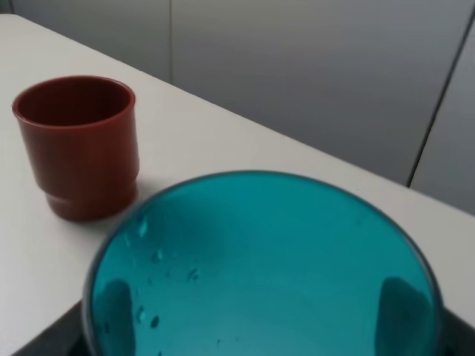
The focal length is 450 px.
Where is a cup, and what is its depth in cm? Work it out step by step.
Position in the image: (82, 189)
Edge pixels: (72, 76), (81, 220)
Apparent span = √((81 - 72)² + (220 - 76)²) = 144 px
Actual span ≈ 11.1 cm
Depth = focal length × actual span / apparent span = 450 × 11.1 / 144 = 34.7 cm
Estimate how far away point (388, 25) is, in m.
0.483
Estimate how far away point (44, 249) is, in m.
0.315
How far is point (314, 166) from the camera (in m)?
0.416
